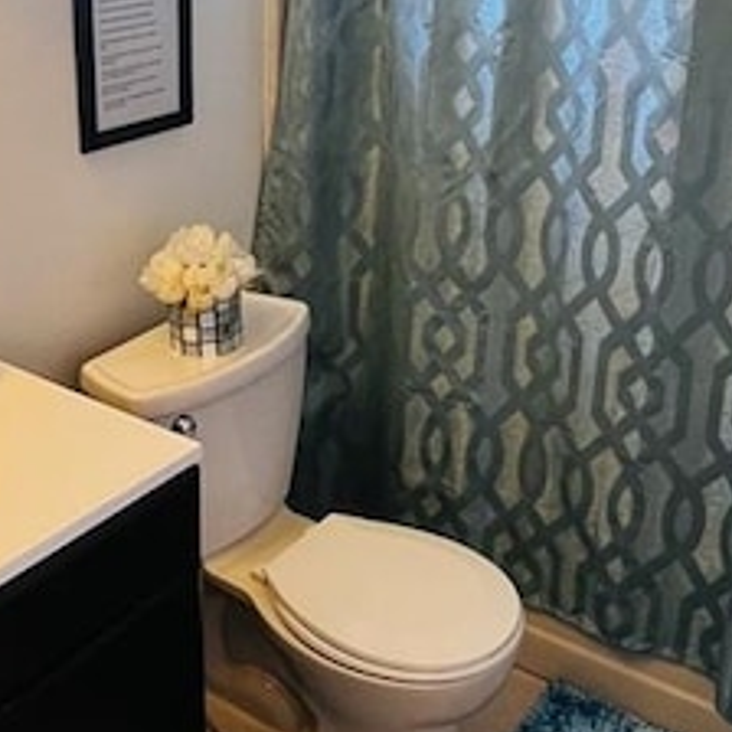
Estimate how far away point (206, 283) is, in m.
1.75
